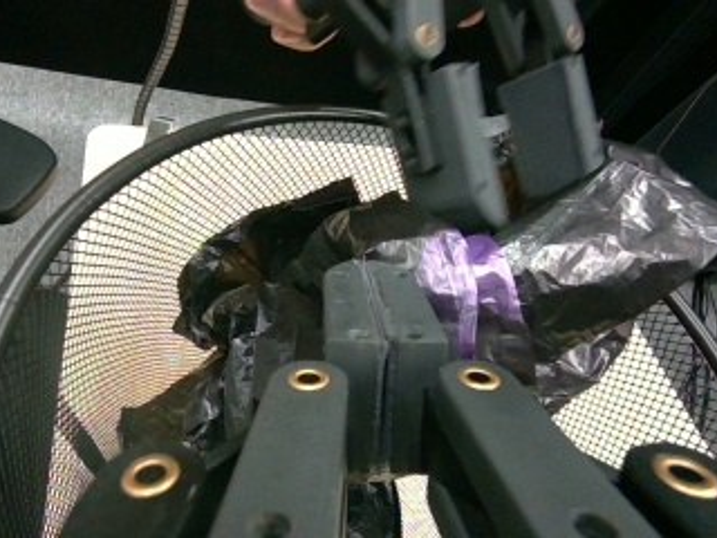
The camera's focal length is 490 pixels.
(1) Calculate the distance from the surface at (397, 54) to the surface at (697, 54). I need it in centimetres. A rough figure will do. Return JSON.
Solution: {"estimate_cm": 166}
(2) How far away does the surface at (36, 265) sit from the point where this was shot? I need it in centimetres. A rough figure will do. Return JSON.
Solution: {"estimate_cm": 10}
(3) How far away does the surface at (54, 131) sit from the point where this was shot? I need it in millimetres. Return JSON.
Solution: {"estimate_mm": 1227}
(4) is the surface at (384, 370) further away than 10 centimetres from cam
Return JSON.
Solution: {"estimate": false}
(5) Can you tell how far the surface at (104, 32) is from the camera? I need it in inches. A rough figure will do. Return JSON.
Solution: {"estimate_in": 47}
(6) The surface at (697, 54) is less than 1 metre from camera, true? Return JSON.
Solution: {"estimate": false}
